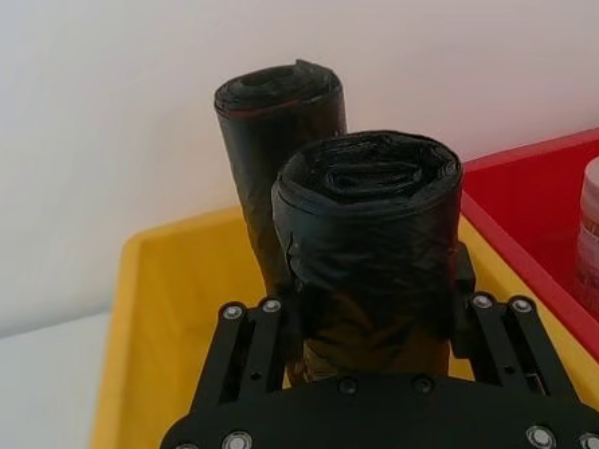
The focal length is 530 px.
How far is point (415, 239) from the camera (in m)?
0.138
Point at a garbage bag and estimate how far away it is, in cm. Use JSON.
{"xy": [365, 203], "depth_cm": 13.4}
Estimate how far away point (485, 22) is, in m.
0.338
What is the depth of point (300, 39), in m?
0.304
